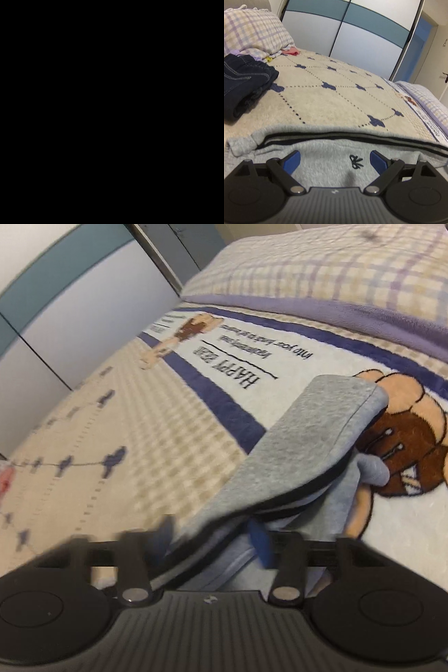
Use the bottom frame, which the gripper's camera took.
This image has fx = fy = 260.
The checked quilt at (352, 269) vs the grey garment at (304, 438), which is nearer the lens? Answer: grey garment
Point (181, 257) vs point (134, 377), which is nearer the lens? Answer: point (134, 377)
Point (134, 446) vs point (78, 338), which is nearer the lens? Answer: point (134, 446)
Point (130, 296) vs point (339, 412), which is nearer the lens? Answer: point (339, 412)
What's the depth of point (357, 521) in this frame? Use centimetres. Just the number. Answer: 16.2
